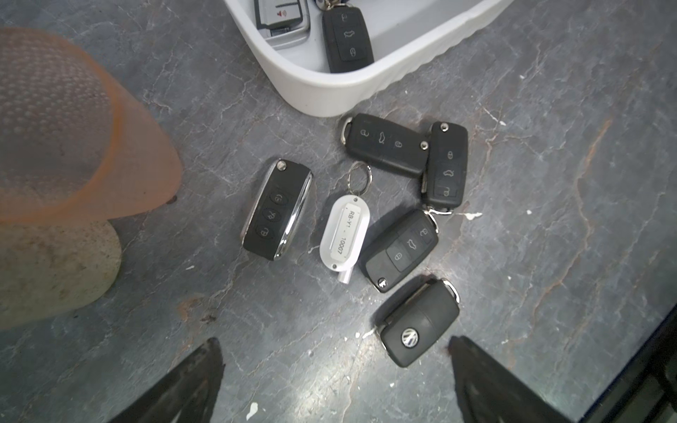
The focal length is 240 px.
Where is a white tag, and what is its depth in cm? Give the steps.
Position in the image: (344, 226)
Opposite edges: (333, 270), (356, 195)
Apparent span = sqrt((356 - 333)^2 + (270 - 195)^2) = 78 px
True span ≈ 5.5 cm
Distance from the camera = focal length * true span / apparent span = 240 * 5.5 / 78 = 16.9 cm
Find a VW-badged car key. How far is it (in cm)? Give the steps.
Position in the image: (420, 326)
Opposite edges: (388, 354), (451, 284)
Apparent span = sqrt((451 - 388)^2 + (354 - 284)^2) = 94 px
True span ≈ 6.9 cm
Distance from the camera = focal length * true span / apparent span = 240 * 6.9 / 94 = 17.6 cm
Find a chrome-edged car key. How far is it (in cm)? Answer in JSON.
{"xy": [275, 210], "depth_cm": 16.1}
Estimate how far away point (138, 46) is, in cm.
17.6
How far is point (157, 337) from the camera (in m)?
0.16
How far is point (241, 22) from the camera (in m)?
0.12
